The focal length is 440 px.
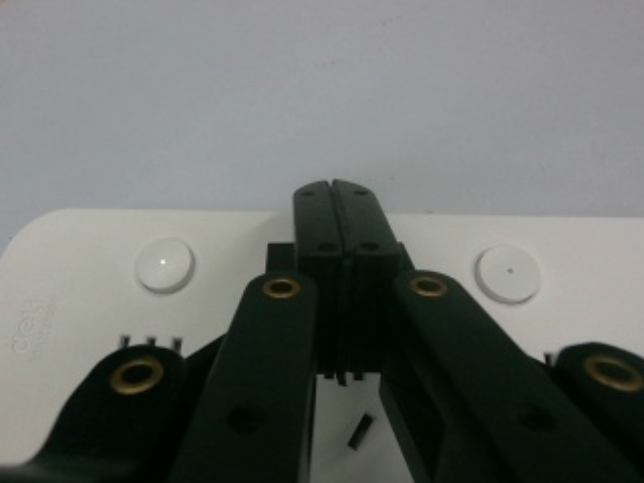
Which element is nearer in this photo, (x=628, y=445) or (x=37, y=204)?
(x=628, y=445)

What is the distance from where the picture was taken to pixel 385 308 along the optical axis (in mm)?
74

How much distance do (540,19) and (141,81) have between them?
0.175m

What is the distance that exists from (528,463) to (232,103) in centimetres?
16.5

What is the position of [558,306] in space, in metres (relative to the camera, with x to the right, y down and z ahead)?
(0.056, 0.016, 0.106)

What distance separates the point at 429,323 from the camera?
0.062 m

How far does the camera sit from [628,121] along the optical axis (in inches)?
6.60

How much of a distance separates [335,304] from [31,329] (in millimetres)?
79

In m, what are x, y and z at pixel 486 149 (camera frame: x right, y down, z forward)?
(0.060, -0.034, 0.163)

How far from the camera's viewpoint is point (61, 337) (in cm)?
10.3

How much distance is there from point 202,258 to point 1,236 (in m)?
0.094

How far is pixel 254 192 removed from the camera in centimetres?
15.8

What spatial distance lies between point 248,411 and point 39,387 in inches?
3.04

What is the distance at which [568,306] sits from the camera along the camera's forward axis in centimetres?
10.6

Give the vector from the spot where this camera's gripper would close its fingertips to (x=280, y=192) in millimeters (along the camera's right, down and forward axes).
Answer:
(-14, -13, 50)

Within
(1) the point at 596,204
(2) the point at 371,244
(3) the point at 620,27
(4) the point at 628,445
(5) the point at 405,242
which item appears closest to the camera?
(4) the point at 628,445

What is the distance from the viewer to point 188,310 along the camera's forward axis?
0.345 feet

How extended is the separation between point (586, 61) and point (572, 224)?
0.345 ft

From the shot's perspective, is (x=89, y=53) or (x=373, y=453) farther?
(x=89, y=53)

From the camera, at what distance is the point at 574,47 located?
0.609ft

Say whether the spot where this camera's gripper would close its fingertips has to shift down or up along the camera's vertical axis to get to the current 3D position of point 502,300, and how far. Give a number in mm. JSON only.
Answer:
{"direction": "down", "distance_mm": 19}

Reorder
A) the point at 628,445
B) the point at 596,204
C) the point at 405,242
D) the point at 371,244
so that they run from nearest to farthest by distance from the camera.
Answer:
the point at 628,445 → the point at 371,244 → the point at 405,242 → the point at 596,204

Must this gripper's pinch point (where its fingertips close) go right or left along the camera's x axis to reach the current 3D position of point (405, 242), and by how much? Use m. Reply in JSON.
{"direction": "right", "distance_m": 0.022}

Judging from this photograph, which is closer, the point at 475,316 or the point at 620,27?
the point at 475,316

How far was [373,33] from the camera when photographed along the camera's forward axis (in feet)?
0.631

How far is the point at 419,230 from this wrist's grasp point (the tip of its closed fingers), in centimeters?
2.7

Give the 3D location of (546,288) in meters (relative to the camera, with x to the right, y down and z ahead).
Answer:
(0.054, 0.011, 0.108)
